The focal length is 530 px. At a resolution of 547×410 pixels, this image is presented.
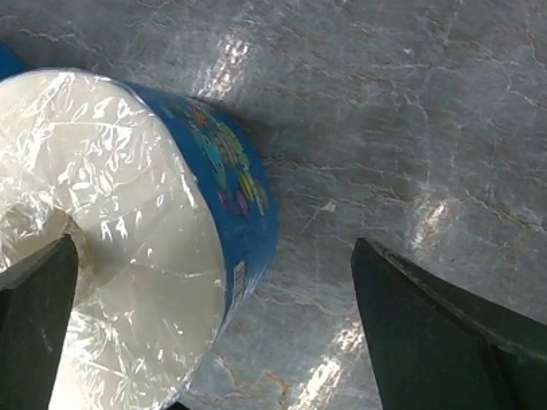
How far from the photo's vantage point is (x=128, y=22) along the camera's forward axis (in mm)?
238

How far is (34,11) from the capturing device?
0.244 metres

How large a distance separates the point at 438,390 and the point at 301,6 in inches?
6.89

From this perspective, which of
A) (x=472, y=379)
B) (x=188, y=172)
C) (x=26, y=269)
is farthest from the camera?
(x=188, y=172)

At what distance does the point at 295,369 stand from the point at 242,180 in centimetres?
10.8

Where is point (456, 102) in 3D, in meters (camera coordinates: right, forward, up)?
(0.075, 0.223, 0.043)

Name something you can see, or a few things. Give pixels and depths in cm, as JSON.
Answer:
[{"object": "table", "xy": [465, 57], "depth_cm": 22.0}]

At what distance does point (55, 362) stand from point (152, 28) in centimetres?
16.3

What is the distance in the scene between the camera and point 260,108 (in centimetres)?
23.5

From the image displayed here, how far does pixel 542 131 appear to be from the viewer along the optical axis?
221mm

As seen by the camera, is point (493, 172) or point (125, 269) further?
point (493, 172)

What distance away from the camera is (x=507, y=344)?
0.268 ft

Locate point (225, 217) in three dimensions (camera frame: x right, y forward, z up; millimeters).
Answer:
(-14, 152, -3)

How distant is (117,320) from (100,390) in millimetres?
22

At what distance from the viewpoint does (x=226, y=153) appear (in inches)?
7.21

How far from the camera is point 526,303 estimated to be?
232 mm

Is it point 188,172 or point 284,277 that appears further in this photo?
point 284,277

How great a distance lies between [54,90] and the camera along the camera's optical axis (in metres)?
0.140
